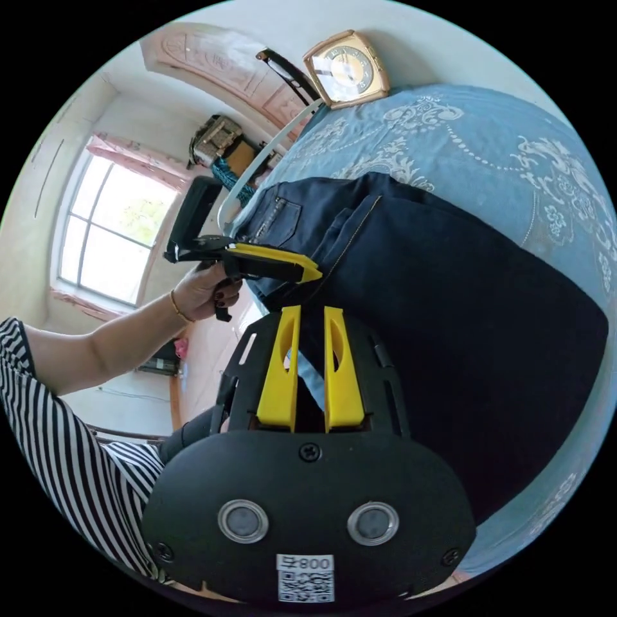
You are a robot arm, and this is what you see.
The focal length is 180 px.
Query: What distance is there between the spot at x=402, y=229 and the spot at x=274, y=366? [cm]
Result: 20.2 cm.
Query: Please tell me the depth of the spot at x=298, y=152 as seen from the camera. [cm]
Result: 55.3 cm.
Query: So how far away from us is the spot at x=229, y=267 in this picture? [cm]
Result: 18.7 cm.
